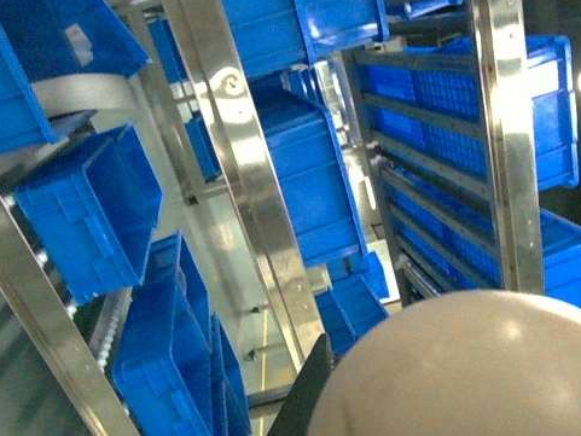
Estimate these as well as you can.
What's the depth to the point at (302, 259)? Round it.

1.07 m.

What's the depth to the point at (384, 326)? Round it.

0.08 m.

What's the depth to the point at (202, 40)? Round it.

0.88 m.

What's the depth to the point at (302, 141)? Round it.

1.01 m.

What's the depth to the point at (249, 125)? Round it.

0.94 m.

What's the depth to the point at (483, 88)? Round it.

0.99 m.

